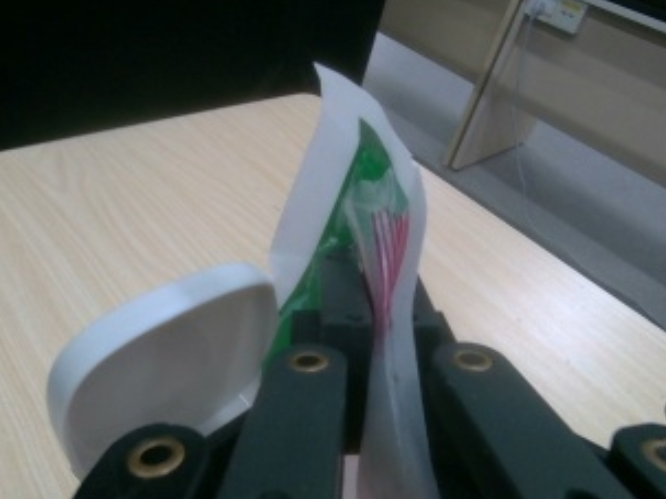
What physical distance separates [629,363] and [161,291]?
414 mm

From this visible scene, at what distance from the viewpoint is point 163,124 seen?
516 millimetres

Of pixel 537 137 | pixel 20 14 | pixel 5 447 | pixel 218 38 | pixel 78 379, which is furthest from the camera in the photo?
pixel 537 137

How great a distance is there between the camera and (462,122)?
1.873m

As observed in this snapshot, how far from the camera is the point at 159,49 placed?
916 millimetres

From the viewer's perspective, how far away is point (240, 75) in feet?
3.737

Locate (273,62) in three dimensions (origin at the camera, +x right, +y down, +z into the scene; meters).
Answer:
(-0.150, -0.471, 1.198)

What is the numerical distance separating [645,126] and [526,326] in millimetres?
1459

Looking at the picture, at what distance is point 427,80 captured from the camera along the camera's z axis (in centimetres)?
251.7

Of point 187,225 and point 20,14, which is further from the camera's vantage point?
point 20,14

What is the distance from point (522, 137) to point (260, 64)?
1549 mm

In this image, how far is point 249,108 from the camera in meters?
0.583

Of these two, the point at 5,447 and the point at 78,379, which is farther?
the point at 5,447

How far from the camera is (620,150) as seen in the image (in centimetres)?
161.0

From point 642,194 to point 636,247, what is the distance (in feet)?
1.608

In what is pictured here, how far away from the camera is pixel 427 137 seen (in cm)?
216.3

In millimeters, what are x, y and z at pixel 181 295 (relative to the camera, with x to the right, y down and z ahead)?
(-38, 12, 119)

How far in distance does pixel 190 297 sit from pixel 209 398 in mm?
59

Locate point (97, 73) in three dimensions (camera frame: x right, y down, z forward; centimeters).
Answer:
(-42.5, -31.8, 84.5)

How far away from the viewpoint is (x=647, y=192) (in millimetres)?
2311

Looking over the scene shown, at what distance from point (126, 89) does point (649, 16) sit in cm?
131.8

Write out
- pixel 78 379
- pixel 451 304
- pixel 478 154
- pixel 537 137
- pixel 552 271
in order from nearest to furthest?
pixel 78 379
pixel 451 304
pixel 552 271
pixel 478 154
pixel 537 137

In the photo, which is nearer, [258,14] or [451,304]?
[451,304]
